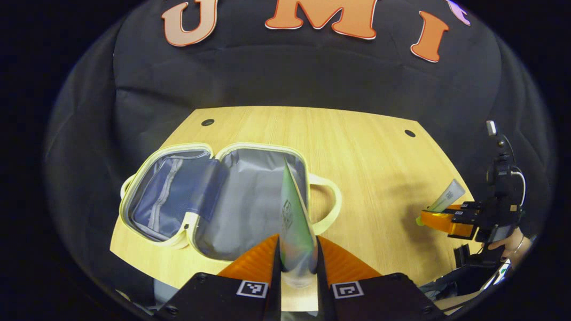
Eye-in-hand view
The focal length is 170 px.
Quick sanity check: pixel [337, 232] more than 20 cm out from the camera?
Yes
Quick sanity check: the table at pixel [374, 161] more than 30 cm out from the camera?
Yes
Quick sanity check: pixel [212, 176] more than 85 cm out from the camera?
No
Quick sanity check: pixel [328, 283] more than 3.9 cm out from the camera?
Yes
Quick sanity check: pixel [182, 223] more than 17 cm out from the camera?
Yes
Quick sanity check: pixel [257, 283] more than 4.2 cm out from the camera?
Yes
